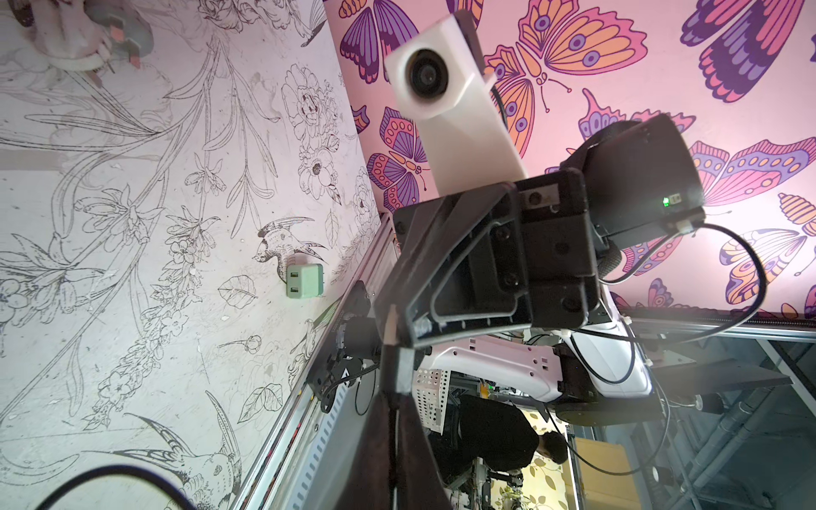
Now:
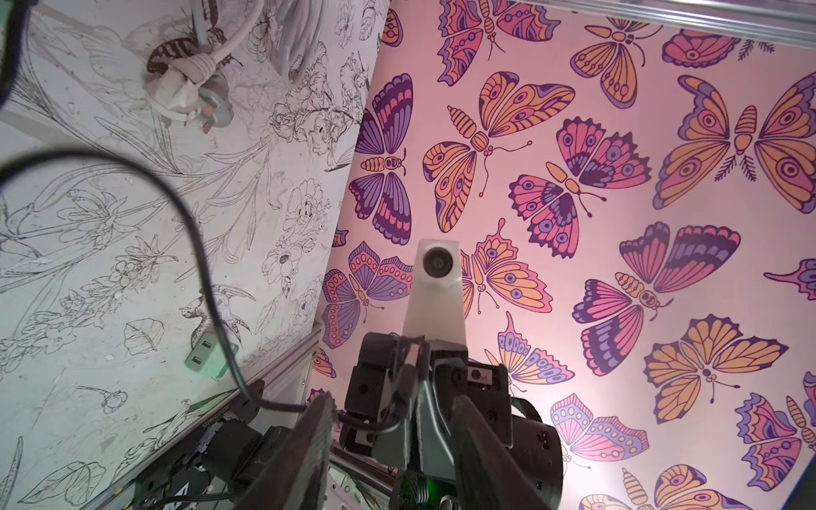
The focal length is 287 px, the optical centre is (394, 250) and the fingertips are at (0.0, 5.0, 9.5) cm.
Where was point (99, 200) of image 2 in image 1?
[107, 200]
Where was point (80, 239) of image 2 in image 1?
[122, 242]
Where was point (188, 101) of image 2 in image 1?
[86, 35]
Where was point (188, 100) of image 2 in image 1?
[85, 34]
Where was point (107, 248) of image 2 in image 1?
[152, 238]
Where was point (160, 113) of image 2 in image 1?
[75, 71]
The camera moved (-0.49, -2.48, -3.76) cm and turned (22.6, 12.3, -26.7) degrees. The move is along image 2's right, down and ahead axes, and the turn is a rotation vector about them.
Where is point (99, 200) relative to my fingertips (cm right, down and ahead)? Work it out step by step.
In image 1: (107, 200)
Lens distortion: small
Corrected for the turn = (107, 200) rotated by (-22.6, -12.3, 26.7) degrees = (31, 151)
Parallax in x = 31 - 99 = -68 px
Pixels from centre = 31 - 394 = -363 px
Depth = (focal length * move right - pixels from centre * move ahead) / parallax = (287 * (-0.49) - (-363) * (-3.76)) / (-68) = (-140.63 - 1364.88) / (-68) = -1505.51 / (-68) = 22.1 cm
Right of the camera ~ -22.8 cm
Down from the camera ~ -3.6 cm
Offset = (right, down, depth) - fingertips = (-22.8, -3.6, 22.1) - (0.0, 5.0, 9.5) = (-22.8, -8.6, 12.6) cm
Would closing now pinch that exact spot? no
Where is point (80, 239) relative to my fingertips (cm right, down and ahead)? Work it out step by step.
In image 1: (122, 242)
Lens distortion: small
Corrected for the turn = (122, 242) rotated by (-22.6, -12.3, 26.7) degrees = (2, 195)
Parallax in x = 2 - 80 = -78 px
Pixels from centre = 2 - 394 = -392 px
Depth = (focal length * move right - pixels from centre * move ahead) / parallax = (287 * (-0.49) - (-392) * (-3.76)) / (-78) = (-140.63 - 1473.92) / (-78) = -1614.55 / (-78) = 20.7 cm
Right of the camera = (x - centre x) * depth / focal length = (80 - 394) * 20.7 / 287 = -22.6 cm
Down from the camera = (y - centre y) * depth / focal length = (239 - 250) * 20.7 / 287 = -0.8 cm
Offset = (right, down, depth) - fingertips = (-22.6, -0.8, 20.7) - (0.0, 5.0, 9.5) = (-22.6, -5.8, 11.2) cm
Would closing now pinch that exact spot? no
